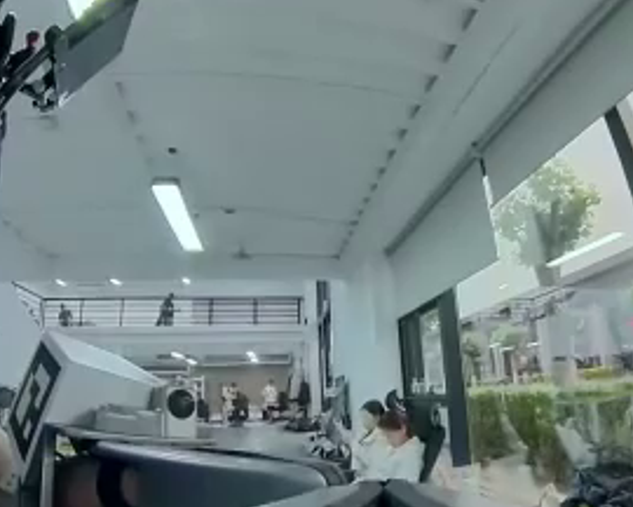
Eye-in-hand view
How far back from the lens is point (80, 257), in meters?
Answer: 3.99 m.
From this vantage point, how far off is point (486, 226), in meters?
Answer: 1.96 m.
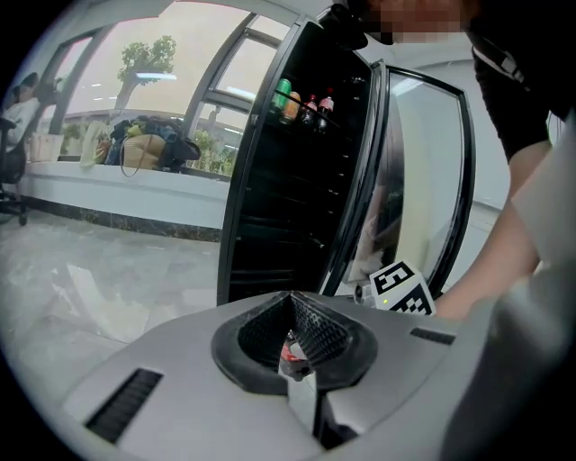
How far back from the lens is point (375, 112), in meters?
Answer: 0.35 m.
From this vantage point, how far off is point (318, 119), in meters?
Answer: 0.43 m.
